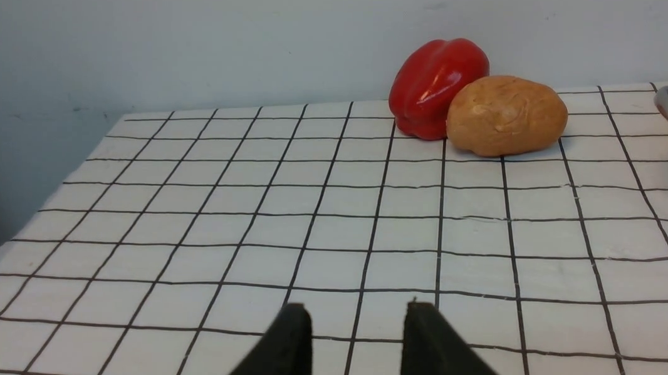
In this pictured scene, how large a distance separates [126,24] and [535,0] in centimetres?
38.0

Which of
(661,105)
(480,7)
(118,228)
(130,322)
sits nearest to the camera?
(130,322)

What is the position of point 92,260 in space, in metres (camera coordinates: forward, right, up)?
(0.406, -0.172, -0.052)

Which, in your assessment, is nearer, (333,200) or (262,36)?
(333,200)

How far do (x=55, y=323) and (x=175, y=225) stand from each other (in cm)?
10.7

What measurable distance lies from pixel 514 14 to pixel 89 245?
0.41 metres

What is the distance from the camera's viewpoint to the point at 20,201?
27.27 inches

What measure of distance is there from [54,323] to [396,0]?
0.38 meters

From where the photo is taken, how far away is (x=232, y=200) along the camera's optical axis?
0.45 meters

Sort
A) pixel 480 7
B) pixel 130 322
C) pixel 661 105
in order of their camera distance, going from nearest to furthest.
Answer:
pixel 130 322, pixel 661 105, pixel 480 7

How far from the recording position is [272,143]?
20.43 inches

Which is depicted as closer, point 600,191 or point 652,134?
point 600,191

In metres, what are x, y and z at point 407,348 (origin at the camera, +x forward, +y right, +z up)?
(0.106, 0.014, -0.031)

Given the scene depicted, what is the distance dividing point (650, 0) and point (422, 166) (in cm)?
25.8

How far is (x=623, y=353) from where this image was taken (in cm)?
29.2

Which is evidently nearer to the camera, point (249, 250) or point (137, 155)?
point (249, 250)

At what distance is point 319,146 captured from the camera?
50.3 cm

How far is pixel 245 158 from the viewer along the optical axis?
50.1cm

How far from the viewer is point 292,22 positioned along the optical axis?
538 millimetres

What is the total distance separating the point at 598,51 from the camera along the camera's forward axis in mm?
528

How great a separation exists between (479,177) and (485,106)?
0.05m

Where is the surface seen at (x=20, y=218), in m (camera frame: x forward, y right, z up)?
(0.709, -0.386, -0.038)

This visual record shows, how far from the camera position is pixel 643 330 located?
11.86 inches
